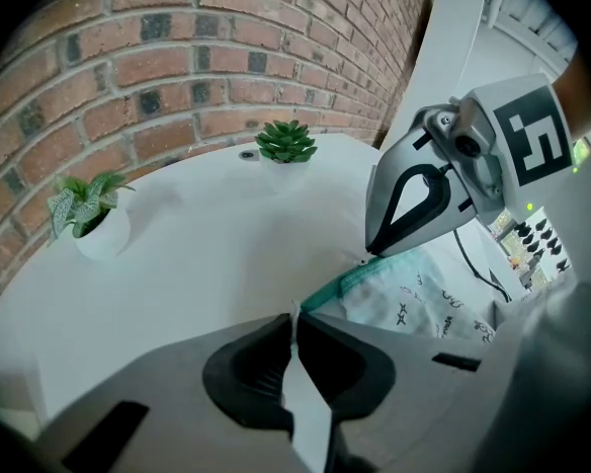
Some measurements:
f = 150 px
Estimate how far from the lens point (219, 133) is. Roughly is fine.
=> 10 inches
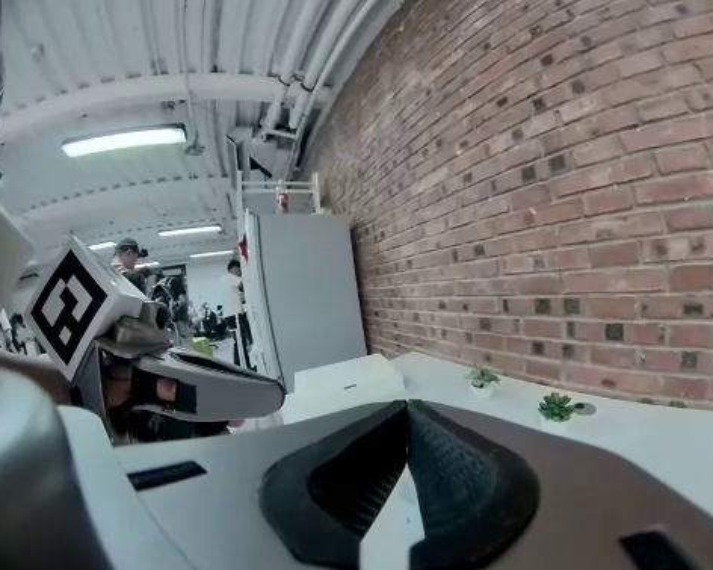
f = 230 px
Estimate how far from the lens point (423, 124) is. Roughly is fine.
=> 31 inches
